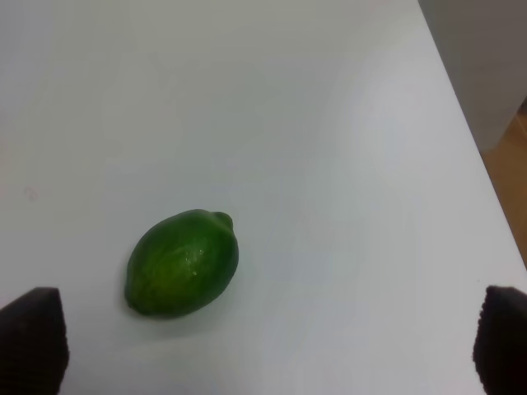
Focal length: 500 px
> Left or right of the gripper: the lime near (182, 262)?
Left.
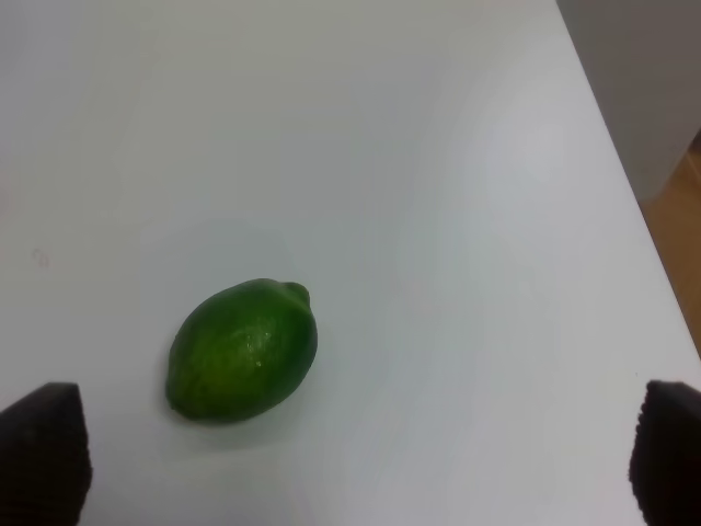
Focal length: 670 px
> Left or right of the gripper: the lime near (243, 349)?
Left.
